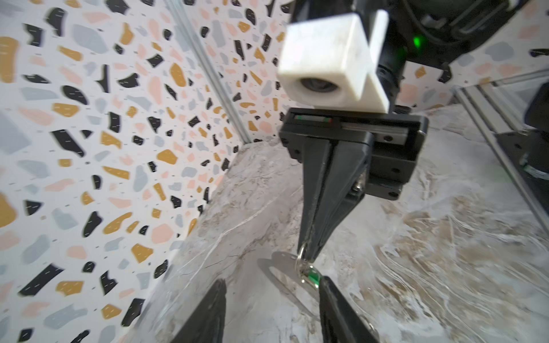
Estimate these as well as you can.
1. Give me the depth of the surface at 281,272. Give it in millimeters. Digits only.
392
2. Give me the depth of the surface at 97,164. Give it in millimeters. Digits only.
428
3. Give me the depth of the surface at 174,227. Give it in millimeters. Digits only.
578
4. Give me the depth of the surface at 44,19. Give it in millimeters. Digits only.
372
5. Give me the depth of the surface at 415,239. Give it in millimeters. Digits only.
337
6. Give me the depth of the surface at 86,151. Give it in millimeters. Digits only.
412
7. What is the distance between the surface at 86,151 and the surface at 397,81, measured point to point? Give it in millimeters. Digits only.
563
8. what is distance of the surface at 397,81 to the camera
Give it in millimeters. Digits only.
169
